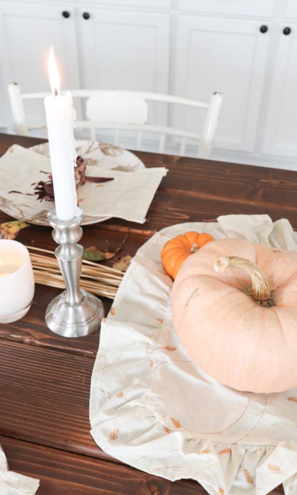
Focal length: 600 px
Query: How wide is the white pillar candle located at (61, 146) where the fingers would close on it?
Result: 2.5 cm
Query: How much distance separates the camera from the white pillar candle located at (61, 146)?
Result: 63.7 cm
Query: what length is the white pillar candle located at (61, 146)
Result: 18.5 cm
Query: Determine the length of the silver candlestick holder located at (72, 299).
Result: 16.3 cm
